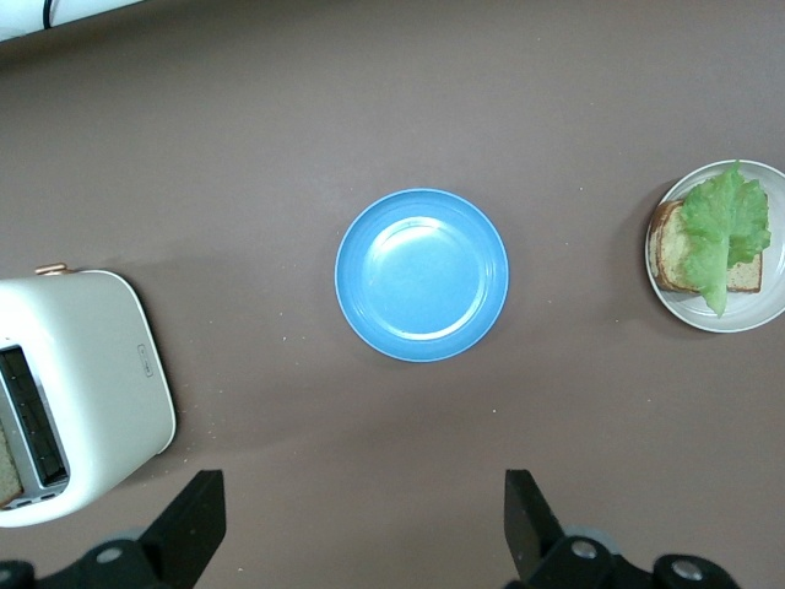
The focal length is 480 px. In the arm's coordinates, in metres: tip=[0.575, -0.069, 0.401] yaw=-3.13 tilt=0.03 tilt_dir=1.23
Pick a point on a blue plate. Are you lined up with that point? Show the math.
Blue plate: at (421, 264)
Where the gripper would land: (391, 312)
Offset right in the image ≈ 0.036 m
Offset up in the image ≈ 0.056 m
Image right, in the arm's axes = (cos(yaw), sin(yaw)) = (cos(-3.13), sin(-3.13)) = (-1.000, -0.012)
Image up, in the arm's axes = (-sin(yaw), cos(yaw)) = (0.012, -1.000)
Move = offset right × image right + offset up × image up = 0.036 × (-1.000, -0.012) + 0.056 × (0.012, -1.000) = (-0.035, -0.056) m
New position = tip + move = (0.575, -0.069) + (-0.035, -0.056) = (0.540, -0.125) m
Distance to move = √((-0.035)² + (-0.056)²) = 0.066 m
Lined up (within 0.02 m)? 0.066 ≥ 0.02, so no
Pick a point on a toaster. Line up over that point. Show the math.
Toaster: at (86, 399)
Where the gripper would land: (391, 312)
Offset right in the image ≈ -0.274 m
Offset up in the image ≈ -0.053 m
Image right, in the arm's axes = (cos(yaw), sin(yaw)) = (cos(-3.13), sin(-3.13)) = (-1.000, -0.012)
Image up, in the arm's axes = (-sin(yaw), cos(yaw)) = (0.012, -1.000)
Move = offset right × image right + offset up × image up = -0.274 × (-1.000, -0.012) + (-0.053) × (0.012, -1.000) = (0.273, 0.056) m
New position = tip + move = (0.575, -0.069) + (0.273, 0.056) = (0.848, -0.013) m
Distance to move = √(0.273² + 0.056²) = 0.279 m
Lined up before the move (within 0.02 m)? 0.279 ≥ 0.02, so no
